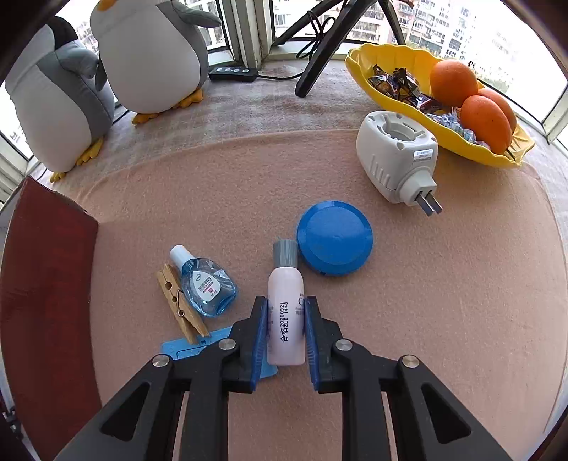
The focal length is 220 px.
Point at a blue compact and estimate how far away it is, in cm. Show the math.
Location: (336, 242)
Edges: (296, 238), (373, 238)
Apparent size = 373 - 296 = 77 px
Physical size ≈ 5.0 cm
Distance from the camera = focal length * physical size / apparent size = 220 * 5.0 / 77 = 14.3 cm
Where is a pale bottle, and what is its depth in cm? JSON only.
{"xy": [286, 312], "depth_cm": 10.8}
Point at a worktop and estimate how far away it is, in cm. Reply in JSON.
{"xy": [443, 301], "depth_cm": 12.9}
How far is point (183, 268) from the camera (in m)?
0.13
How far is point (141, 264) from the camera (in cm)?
14.9
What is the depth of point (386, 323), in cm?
12.8
